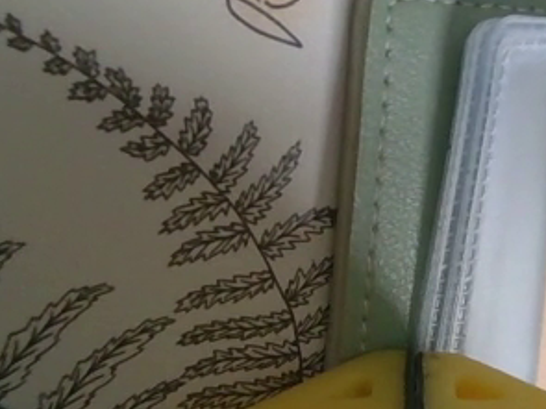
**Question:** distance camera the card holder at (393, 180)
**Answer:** 3.4 inches

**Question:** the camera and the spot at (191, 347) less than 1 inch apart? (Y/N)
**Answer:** N

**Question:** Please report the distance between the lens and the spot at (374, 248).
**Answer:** 3.5 inches

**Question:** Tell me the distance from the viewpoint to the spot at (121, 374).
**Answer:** 3.2 inches

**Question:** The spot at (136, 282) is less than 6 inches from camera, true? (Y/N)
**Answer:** Y

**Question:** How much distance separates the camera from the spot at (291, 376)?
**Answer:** 3.6 inches

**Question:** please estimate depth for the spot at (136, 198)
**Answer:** 3.0 inches

